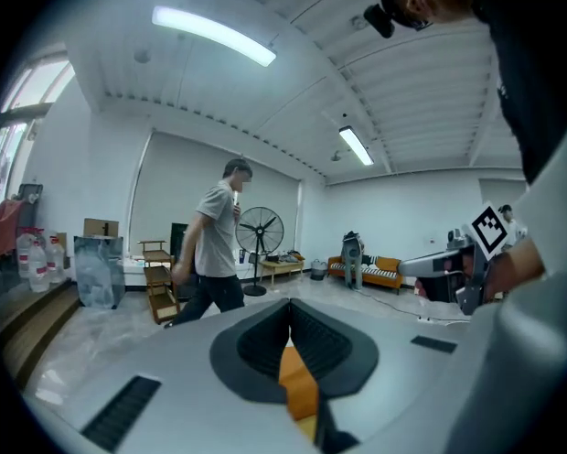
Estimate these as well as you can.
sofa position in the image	(369, 267)
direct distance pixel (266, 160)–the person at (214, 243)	2.69m
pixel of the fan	(261, 235)
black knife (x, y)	not found
